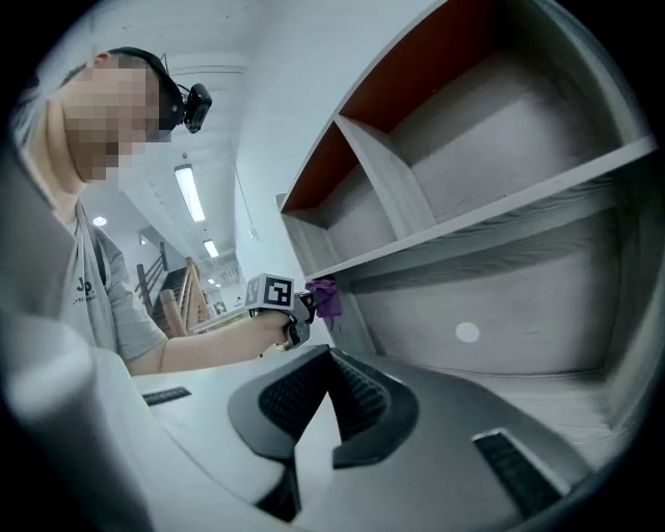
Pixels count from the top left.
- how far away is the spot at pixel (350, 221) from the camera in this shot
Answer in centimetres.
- Depth: 39.8 centimetres.
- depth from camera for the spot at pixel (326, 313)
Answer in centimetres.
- Estimated at 37.9 centimetres.
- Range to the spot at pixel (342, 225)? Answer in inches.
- Roughly 16.8 inches from the viewpoint.
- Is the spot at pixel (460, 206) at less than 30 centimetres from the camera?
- Yep.
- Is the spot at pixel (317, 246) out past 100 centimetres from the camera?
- Nope.
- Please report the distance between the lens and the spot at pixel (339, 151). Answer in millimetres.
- Roughly 256 millimetres from the viewpoint.
